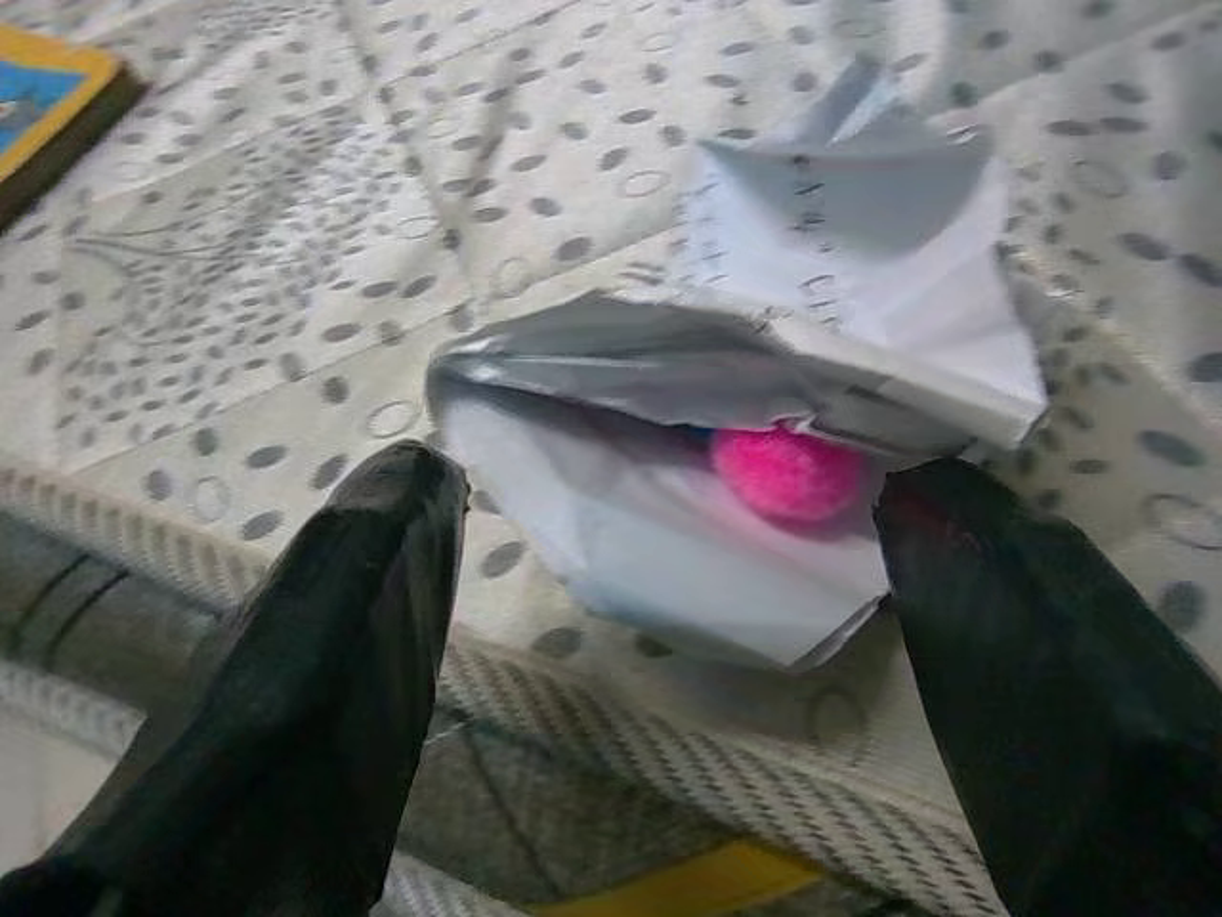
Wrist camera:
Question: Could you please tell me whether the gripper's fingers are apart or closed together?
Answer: The gripper's fingers are apart.

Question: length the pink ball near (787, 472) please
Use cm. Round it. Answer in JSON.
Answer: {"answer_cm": 2}

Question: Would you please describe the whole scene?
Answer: A pair of black gripper fingers reaches in from the bottom of the view, on either side of a crumpled white and grey paper-like object holding a fuzzy bright pink ball. Beneath it is a pale cloth patterned with grey spots and ovals. Part of a yellow and blue object is visible in the upper left corner, and a strip of yellow shows near the bottom edge.

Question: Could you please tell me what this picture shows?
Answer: Two dark gripper fingers are positioned around a creased white and grey paper-like object with a fuzzy pink ball in its opening, above a spotted cloth.

